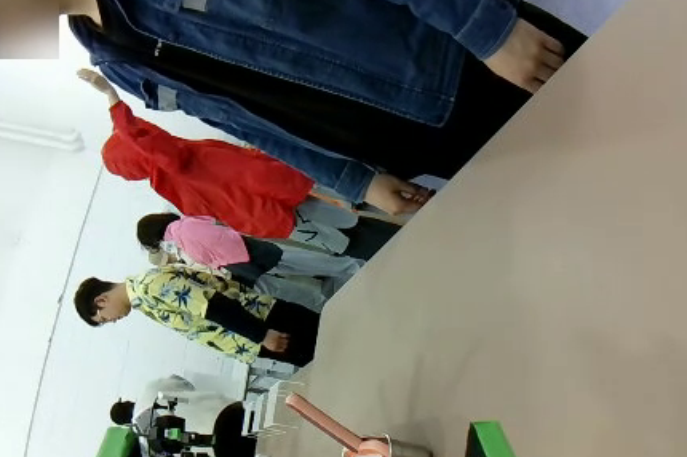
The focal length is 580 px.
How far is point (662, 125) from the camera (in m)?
0.37
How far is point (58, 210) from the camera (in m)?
4.50
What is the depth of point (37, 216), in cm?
442.8
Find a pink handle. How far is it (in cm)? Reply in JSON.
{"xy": [341, 435], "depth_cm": 67.9}
